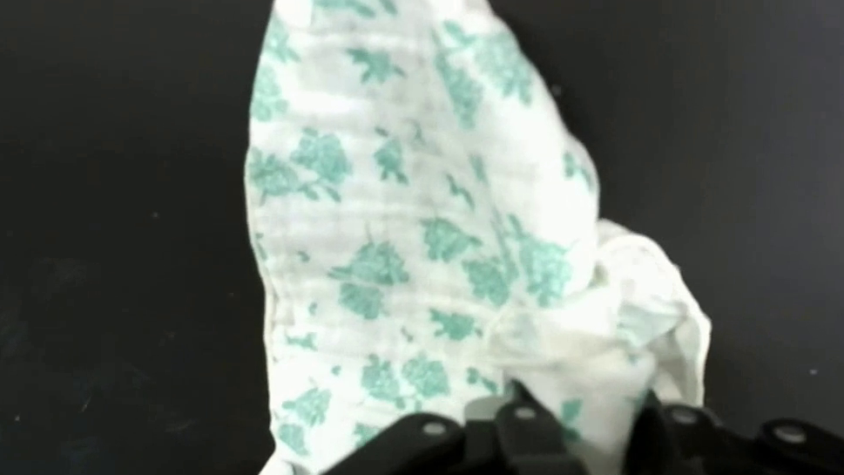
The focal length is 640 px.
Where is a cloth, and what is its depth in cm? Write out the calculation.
Position in the image: (455, 284)
Edge pixels: (264, 284), (704, 359)
Apparent size = sqrt((704 - 264)^2 + (359 - 284)^2) = 446 px
True size ≈ 11.8 cm
Distance from the camera = focal length * true size / apparent size = 640 * 11.8 / 446 = 16.9 cm
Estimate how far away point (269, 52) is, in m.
0.148
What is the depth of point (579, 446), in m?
0.135
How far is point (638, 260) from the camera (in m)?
0.157
